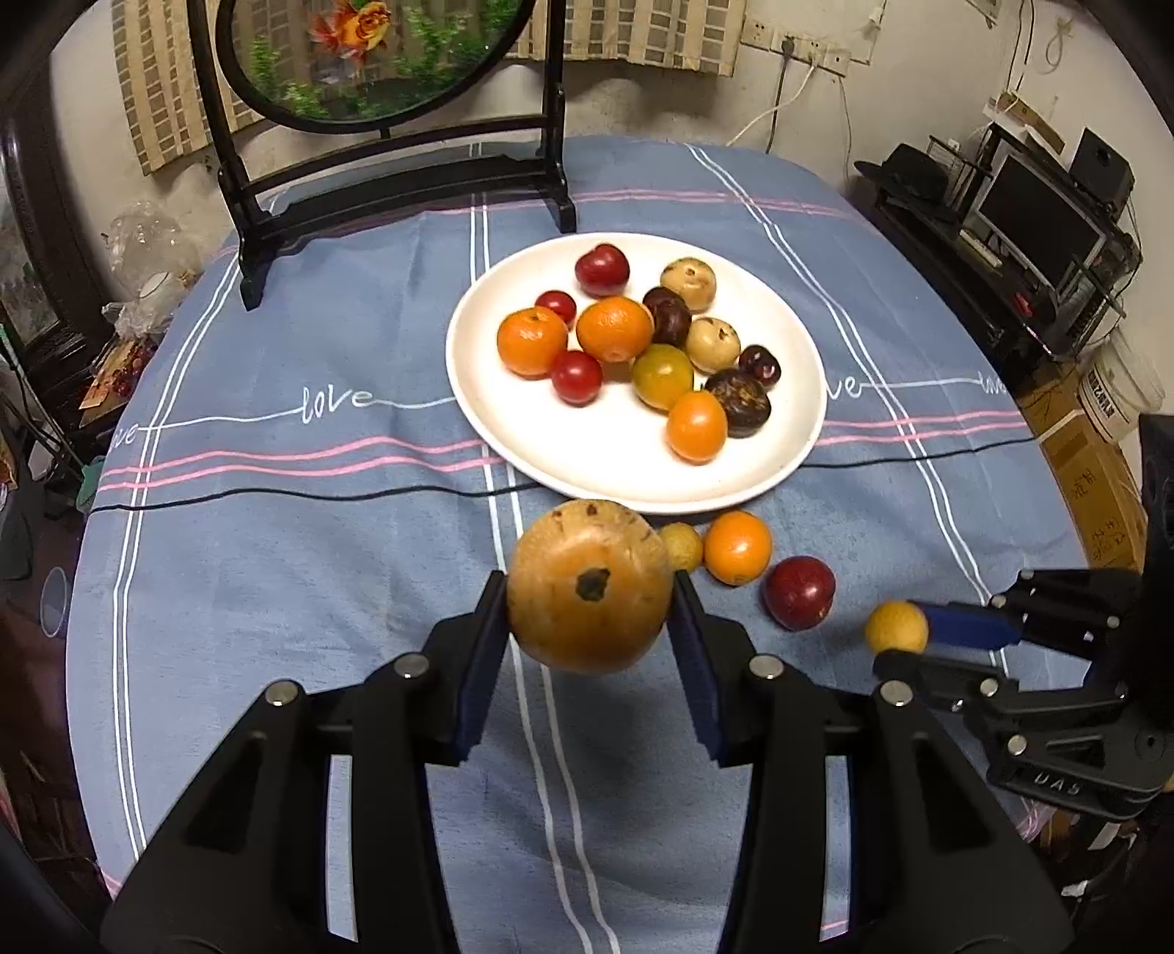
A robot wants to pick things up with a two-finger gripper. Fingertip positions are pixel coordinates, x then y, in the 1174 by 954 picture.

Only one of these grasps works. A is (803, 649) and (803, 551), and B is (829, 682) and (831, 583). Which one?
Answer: A

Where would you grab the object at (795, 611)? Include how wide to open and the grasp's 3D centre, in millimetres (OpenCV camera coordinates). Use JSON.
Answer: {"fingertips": [[767, 549], [817, 646]], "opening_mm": 62, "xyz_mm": [111, 72, 218]}

